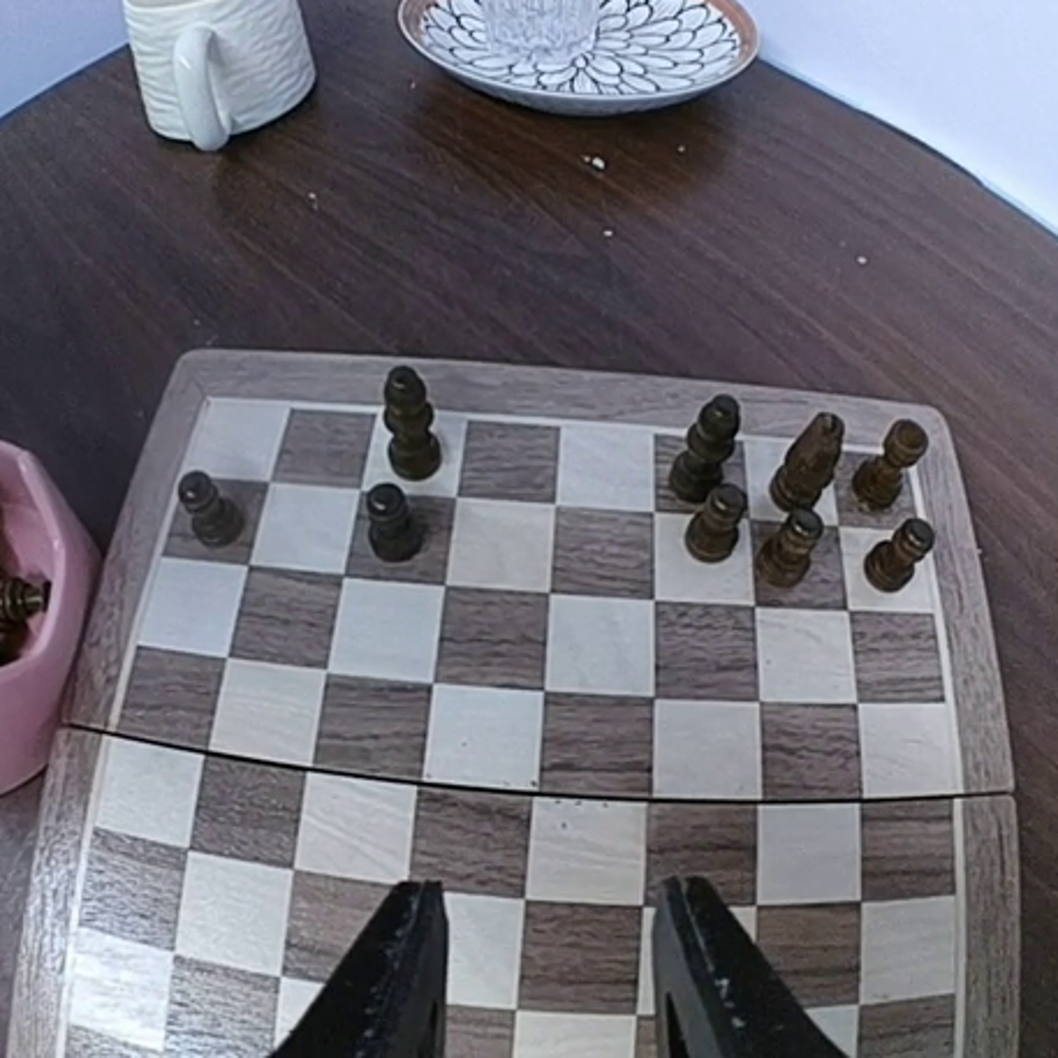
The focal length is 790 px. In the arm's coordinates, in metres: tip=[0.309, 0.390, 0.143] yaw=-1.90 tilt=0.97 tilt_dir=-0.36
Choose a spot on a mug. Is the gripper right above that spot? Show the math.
Mug: at (216, 40)
Going straight down, the gripper lands at: (541, 928)
Offset right in the picture ≈ -0.158 m
Offset up in the picture ≈ 0.366 m
Picture right, in the arm's axes = (cos(yaw), sin(yaw)) = (cos(-1.90), sin(-1.90)) = (-0.323, -0.946)
Picture up, in the arm's axes = (-sin(yaw), cos(yaw)) = (0.946, -0.323)
Move = offset right * picture right + offset up * picture up = -0.158 * (-0.323, -0.946) + 0.366 * (0.946, -0.323) = (0.397, 0.031) m
Goal = tip + move = (0.309, 0.390) + (0.397, 0.031) = (0.706, 0.421) m
Length of the move = sqrt(0.397^2 + 0.031^2) = 0.398 m
Lined up (within 0.02 m)? 0.398 >= 0.02, so no
